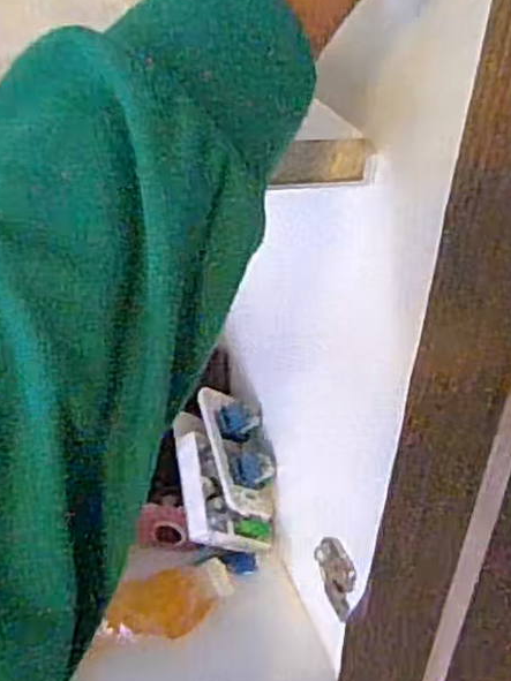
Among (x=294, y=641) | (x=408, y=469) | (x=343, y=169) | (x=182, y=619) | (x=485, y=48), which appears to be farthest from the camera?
(x=294, y=641)

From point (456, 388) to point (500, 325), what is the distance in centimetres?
4.1

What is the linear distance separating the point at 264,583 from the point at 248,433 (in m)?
0.126

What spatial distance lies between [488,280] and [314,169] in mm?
102

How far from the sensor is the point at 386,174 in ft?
1.370

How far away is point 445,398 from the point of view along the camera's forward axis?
1.374 feet

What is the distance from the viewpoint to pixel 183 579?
0.594 metres

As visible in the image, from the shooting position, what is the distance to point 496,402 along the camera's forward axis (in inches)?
17.19

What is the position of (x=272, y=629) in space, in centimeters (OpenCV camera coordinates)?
(1.6, 24.3, 64.1)

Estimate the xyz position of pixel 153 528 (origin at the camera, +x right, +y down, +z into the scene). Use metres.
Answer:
(-0.082, 0.155, 0.642)

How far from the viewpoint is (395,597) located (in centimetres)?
49.7

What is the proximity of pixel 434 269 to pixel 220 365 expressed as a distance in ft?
1.275

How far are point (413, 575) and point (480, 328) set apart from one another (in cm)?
18.1

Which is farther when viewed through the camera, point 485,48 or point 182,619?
point 182,619

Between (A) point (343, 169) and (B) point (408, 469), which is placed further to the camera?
(B) point (408, 469)

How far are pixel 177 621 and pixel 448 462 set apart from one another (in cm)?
24.6

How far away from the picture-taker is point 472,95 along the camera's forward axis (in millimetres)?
332

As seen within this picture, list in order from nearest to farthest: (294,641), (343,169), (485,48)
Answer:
(485,48) < (343,169) < (294,641)

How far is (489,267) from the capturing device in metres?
0.382

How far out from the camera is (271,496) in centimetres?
66.3

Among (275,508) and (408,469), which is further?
(275,508)

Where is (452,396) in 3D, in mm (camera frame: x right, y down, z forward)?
(108, 31, 421)

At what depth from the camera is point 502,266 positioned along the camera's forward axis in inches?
15.11
